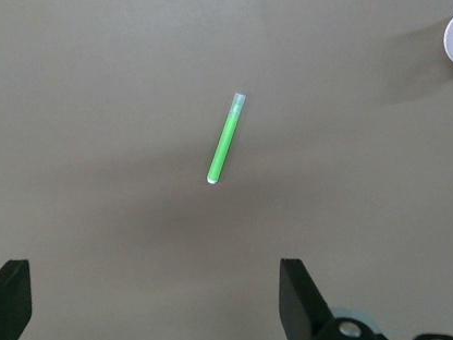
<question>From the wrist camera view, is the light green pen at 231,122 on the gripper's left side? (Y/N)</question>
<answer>N</answer>
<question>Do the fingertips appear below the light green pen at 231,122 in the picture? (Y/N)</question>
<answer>Y</answer>
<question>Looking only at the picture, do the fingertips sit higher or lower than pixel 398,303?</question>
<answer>higher</answer>
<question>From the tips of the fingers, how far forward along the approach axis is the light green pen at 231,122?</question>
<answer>16.5 inches</answer>
